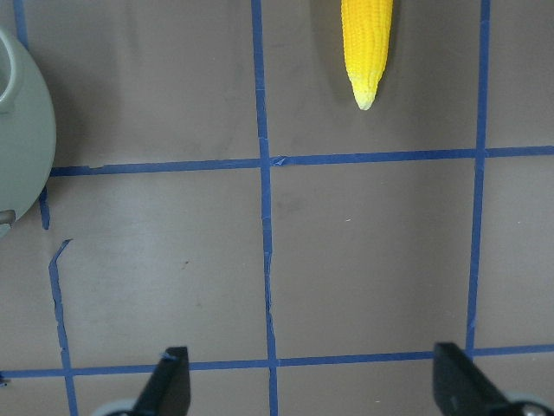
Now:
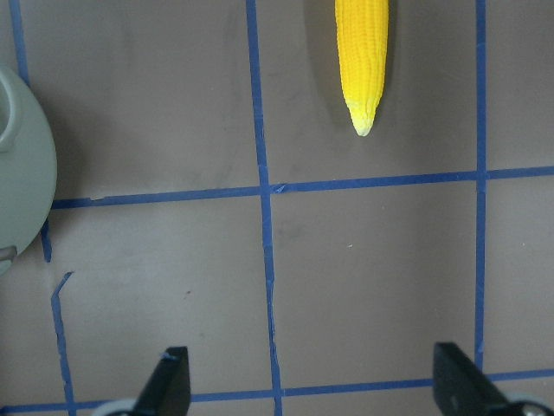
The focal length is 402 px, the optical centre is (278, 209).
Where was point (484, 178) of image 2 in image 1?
[483, 156]
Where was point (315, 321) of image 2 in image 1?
[311, 294]
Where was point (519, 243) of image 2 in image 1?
[514, 222]
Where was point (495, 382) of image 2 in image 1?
[485, 357]
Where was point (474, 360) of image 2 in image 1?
[466, 335]
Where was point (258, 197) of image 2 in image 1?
[258, 169]
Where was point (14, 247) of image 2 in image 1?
[12, 211]
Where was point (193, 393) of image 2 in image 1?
[189, 361]
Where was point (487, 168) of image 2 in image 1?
[486, 146]
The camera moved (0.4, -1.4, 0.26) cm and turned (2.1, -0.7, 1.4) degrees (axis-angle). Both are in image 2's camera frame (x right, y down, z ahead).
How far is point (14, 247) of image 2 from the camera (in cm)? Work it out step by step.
Same point in image 1: (12, 211)
Lens distortion: small
Corrected for the turn = (12, 211) rotated by (-2.1, 0.7, -1.4) degrees = (19, 232)
Disparity in y = 232 - 247 = -15 px
Pixels from centre = 232 - 209 = 23 px
Depth = (focal length * move down - pixels from centre * move ahead) / disparity = (402 * (-1.4) - 23 * 0.26) / (-15) = (-562.8 - 5.98) / (-15) = -568.78 / (-15) = 37.9 cm
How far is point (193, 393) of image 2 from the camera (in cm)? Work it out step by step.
Same point in image 1: (189, 361)
Lens distortion: small
Corrected for the turn = (189, 361) rotated by (-2.1, 0.7, -1.4) degrees = (197, 380)
Disparity in y = 380 - 393 = -13 px
Pixels from centre = 380 - 209 = 171 px
Depth = (focal length * move down - pixels from centre * move ahead) / disparity = (402 * (-1.4) - 171 * 0.26) / (-13) = (-562.8 - 44.46) / (-13) = -607.26 / (-13) = 46.7 cm
